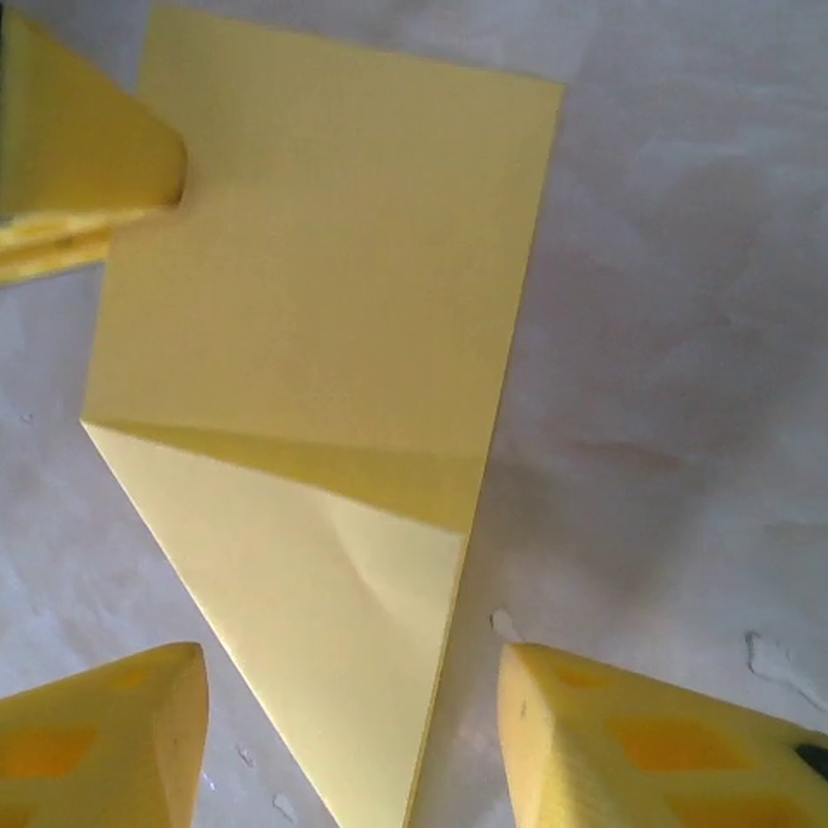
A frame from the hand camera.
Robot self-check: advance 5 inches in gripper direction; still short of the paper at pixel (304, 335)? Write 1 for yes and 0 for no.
0
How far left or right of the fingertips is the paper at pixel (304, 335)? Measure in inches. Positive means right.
-0.4
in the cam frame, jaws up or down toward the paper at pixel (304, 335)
up
